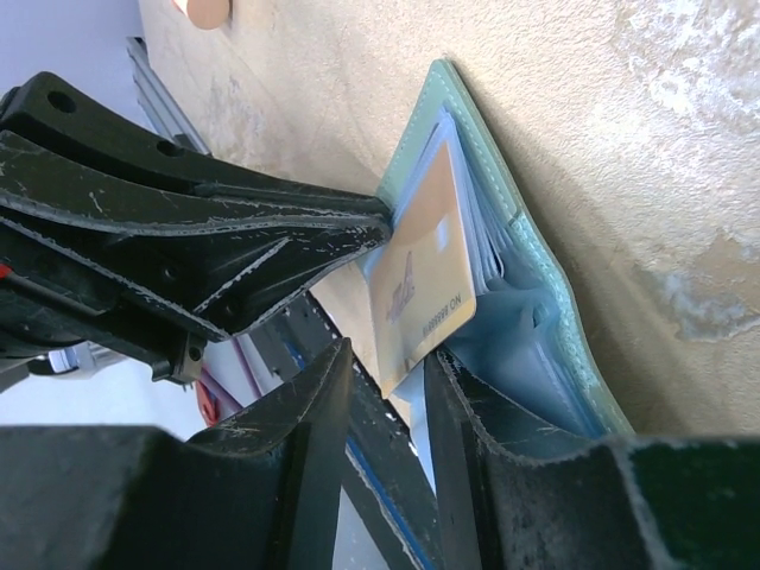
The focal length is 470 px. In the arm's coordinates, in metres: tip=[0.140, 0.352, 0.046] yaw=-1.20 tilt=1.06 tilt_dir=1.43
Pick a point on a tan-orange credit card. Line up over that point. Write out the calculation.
Tan-orange credit card: pixel (420, 279)
Going straight down, the gripper lands at: (405, 341)
Offset right in the image ~ 0.003 m
Offset up in the image ~ 0.022 m
Image right, in the arm's axes = (cos(yaw), sin(yaw)) = (cos(-1.20), sin(-1.20)) = (0.362, -0.932)
Image up, in the arm's axes = (-sin(yaw), cos(yaw)) = (0.932, 0.362)
Move = offset right * image right + offset up * image up = 0.003 * (0.362, -0.932) + 0.022 * (0.932, 0.362) = (0.022, 0.005) m
New position = tip + move = (0.140, 0.352) + (0.022, 0.005) = (0.162, 0.357) m
Distance to move = sqrt(0.022**2 + 0.005**2) = 0.023 m
Lined up already (within 0.02 m)? 0.023 >= 0.02, so no
